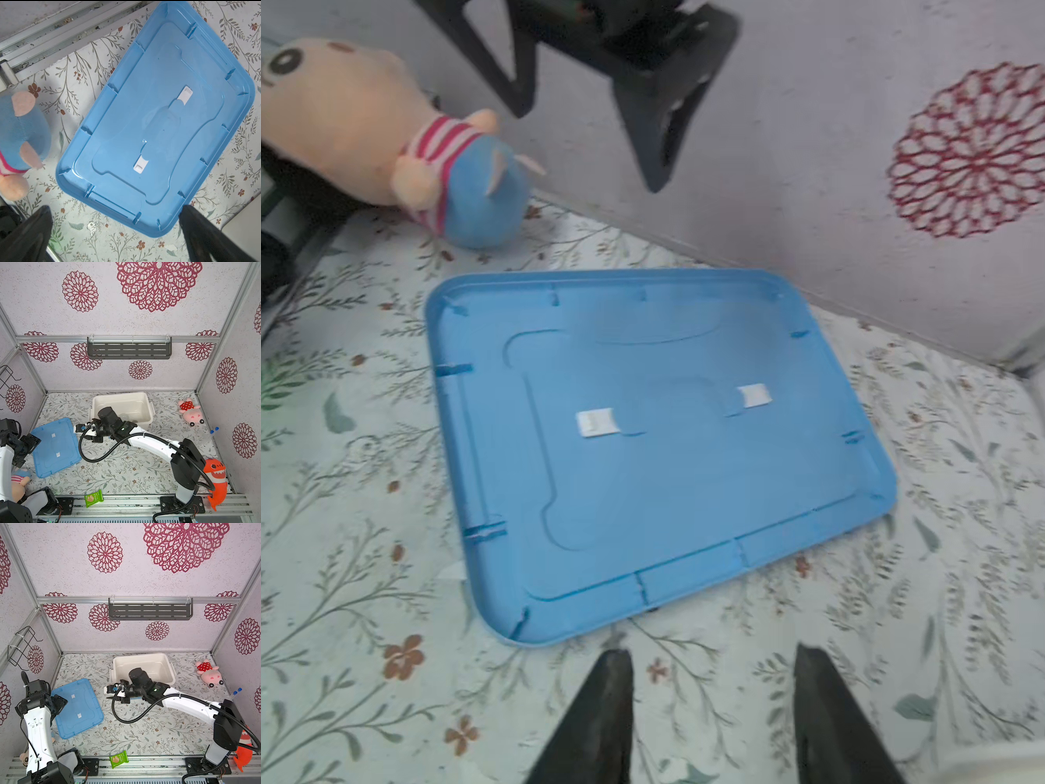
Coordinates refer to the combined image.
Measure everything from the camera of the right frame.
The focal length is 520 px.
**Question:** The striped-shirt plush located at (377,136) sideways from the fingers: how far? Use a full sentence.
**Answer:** Relative to the jaws, the side-to-side position of the striped-shirt plush located at (377,136) is 20.8 cm to the left.

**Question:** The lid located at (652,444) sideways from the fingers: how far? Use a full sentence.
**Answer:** Relative to the jaws, the side-to-side position of the lid located at (652,444) is 4.1 cm to the left.

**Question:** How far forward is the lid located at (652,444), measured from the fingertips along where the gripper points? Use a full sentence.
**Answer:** Looking down the gripper's axis, the fingertips are behind the lid located at (652,444) by 25.5 cm.

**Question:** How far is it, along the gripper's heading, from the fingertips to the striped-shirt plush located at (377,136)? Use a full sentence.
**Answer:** To be level with the striped-shirt plush located at (377,136), the gripper must still advance 30.0 cm.

